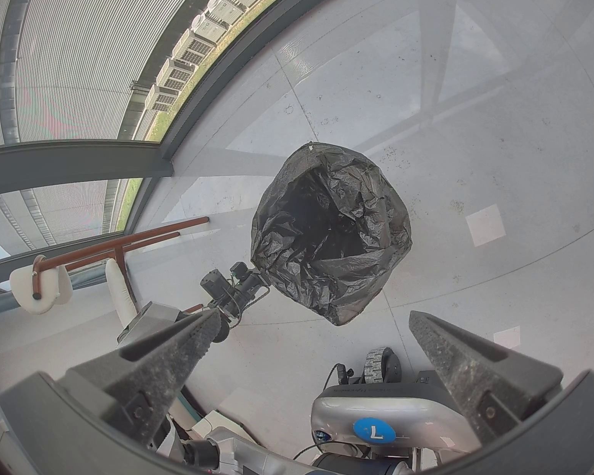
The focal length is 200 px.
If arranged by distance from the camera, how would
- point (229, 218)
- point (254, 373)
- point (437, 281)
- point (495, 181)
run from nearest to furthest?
point (495, 181)
point (437, 281)
point (229, 218)
point (254, 373)

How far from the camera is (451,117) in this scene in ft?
1.02

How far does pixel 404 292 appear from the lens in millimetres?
471

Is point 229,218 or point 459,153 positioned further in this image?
point 229,218

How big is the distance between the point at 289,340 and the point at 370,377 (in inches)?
14.75

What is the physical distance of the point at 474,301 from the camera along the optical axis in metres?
0.37

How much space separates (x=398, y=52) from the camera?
0.32 meters

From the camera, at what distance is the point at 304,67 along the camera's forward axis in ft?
1.49

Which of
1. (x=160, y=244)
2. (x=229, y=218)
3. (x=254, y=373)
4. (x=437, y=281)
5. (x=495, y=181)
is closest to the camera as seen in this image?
(x=495, y=181)

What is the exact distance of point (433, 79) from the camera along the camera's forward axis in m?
0.30

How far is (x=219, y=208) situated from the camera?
77.3 cm

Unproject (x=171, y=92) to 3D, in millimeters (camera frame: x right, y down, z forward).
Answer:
(-526, -568, 605)

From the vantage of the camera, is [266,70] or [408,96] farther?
[266,70]

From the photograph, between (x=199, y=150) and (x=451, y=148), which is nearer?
(x=451, y=148)

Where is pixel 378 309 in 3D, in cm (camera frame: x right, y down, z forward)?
(22.9, 21.1, 52.1)

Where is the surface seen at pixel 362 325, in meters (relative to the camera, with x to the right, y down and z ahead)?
(0.194, 0.273, 0.561)

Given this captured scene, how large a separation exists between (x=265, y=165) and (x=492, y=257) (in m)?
0.68

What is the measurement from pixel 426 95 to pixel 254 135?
1.692ft

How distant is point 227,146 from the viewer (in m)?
0.67

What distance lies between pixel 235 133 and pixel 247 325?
2.630ft

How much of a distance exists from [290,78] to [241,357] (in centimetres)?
127.7

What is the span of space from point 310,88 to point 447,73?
36.1 cm

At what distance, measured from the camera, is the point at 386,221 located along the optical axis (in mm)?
236
